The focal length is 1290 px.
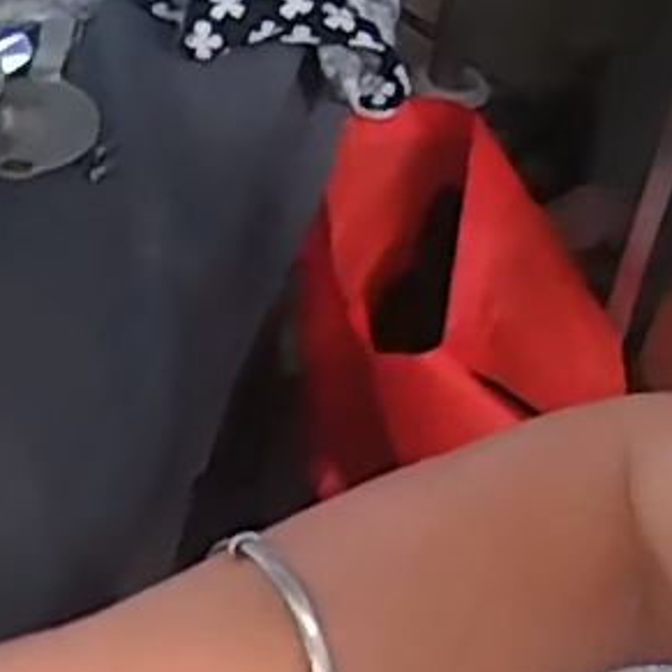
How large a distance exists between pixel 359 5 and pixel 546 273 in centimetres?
31.2

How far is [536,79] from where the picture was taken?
1089 millimetres

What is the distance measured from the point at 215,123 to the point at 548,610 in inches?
11.59

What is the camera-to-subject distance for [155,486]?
17.18 inches

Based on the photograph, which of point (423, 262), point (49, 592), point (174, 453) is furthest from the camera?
point (423, 262)

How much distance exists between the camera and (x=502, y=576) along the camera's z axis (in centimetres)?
35.1

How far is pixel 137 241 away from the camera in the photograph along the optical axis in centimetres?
48.7

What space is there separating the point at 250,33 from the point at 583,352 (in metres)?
0.39

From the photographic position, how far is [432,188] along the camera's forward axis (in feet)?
2.93

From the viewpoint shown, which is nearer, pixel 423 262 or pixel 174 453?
pixel 174 453

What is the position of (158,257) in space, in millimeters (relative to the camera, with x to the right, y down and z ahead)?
(-68, -30, 489)

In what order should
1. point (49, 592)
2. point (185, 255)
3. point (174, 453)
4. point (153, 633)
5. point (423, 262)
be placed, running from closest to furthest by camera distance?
1. point (153, 633)
2. point (49, 592)
3. point (174, 453)
4. point (185, 255)
5. point (423, 262)

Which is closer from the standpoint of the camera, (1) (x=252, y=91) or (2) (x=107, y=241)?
(2) (x=107, y=241)

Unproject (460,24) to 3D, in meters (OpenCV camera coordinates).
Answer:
(0.100, -0.251, 1.029)

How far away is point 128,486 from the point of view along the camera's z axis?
16.92 inches

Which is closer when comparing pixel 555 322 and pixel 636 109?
pixel 555 322

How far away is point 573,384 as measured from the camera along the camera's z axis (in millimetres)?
853

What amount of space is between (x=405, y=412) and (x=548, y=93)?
46.2 centimetres

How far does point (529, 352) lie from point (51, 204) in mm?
442

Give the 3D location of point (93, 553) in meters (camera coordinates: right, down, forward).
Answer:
(-0.077, 0.069, 0.411)

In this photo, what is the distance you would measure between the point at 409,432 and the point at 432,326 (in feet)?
0.40

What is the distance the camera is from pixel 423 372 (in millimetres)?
721

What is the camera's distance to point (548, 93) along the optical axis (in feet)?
3.63
